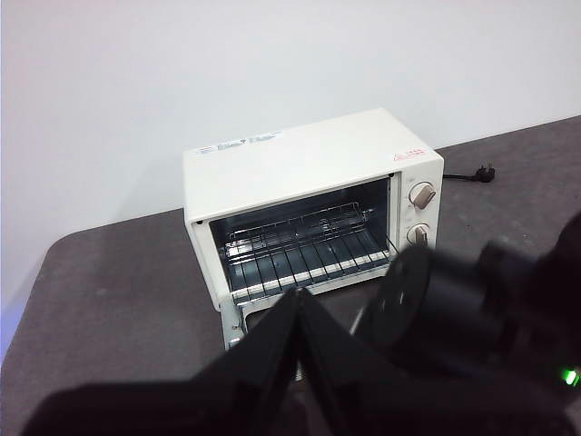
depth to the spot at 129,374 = 59.3cm
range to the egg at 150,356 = not in the image
